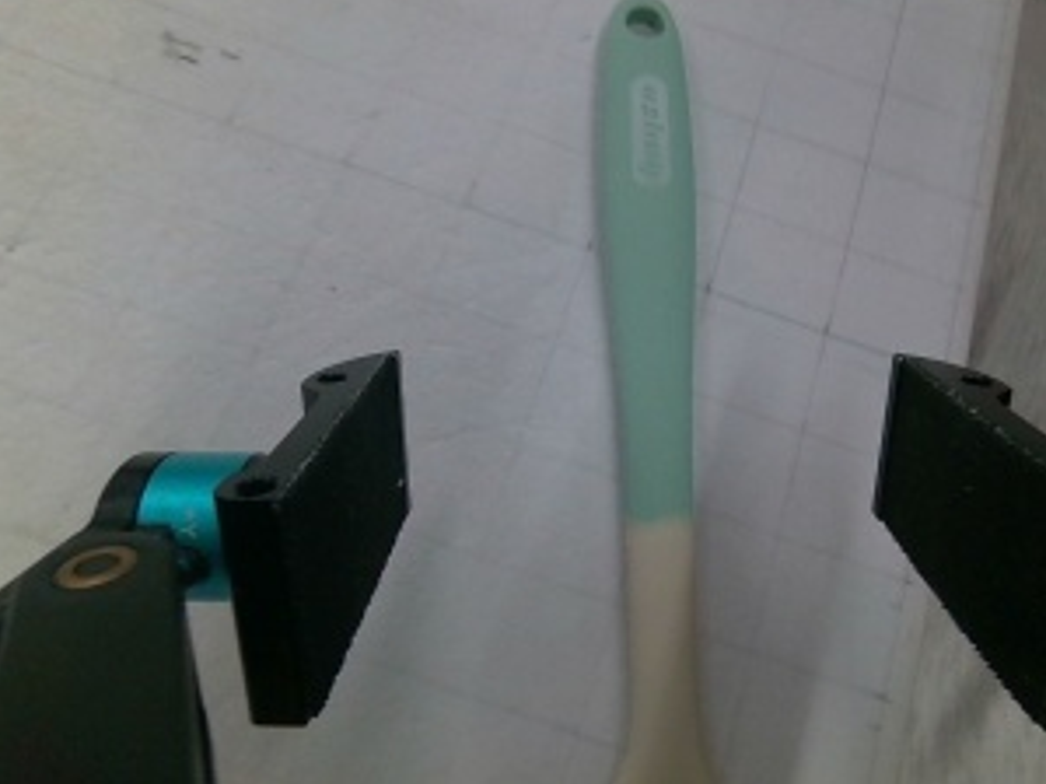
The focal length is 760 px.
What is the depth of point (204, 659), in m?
0.11
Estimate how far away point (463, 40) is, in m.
0.15
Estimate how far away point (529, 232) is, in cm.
14.3
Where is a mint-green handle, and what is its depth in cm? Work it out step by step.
Position in the image: (645, 148)
Edges: (604, 260), (695, 256)
Span in the image = sqrt((695 - 604)**2 + (260 - 256)**2) = 91 px
Physical span ~ 1.7 cm
Depth = focal length * physical span / span in the image = 760 * 1.7 / 91 = 14.2 cm
